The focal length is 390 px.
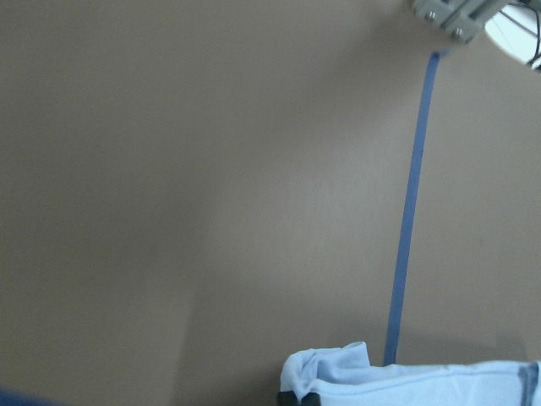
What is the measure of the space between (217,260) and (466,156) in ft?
0.80

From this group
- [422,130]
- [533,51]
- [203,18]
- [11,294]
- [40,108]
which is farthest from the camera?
[533,51]

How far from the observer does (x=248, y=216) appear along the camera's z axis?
26.4 centimetres

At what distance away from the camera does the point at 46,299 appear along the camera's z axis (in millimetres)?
212

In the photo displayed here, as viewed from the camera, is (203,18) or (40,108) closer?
(40,108)

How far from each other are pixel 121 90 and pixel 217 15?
0.10m

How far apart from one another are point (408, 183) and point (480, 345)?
13.4 centimetres

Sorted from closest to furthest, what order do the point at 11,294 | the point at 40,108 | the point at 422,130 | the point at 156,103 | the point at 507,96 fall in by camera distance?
the point at 11,294 < the point at 40,108 < the point at 156,103 < the point at 422,130 < the point at 507,96

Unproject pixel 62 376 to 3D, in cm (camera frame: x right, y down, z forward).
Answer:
(-10.9, 8.9, 20.4)

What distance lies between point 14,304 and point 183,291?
88 millimetres

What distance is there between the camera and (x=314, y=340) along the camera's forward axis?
10.07 inches

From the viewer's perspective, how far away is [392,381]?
0.23 meters

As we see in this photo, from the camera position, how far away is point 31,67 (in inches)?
9.61

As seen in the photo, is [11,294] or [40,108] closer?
[11,294]

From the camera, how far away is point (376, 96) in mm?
333

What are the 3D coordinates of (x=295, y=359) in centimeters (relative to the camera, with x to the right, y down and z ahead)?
(1.3, 8.3, 21.2)

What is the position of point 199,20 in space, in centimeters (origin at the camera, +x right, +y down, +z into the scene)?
(-5.3, -13.8, 29.5)

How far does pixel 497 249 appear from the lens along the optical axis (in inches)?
13.05

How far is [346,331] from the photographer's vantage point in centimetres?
26.5

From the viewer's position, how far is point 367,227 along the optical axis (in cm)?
29.4

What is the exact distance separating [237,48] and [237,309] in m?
0.19

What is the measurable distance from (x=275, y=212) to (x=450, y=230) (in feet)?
0.50

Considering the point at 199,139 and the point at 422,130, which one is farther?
the point at 422,130
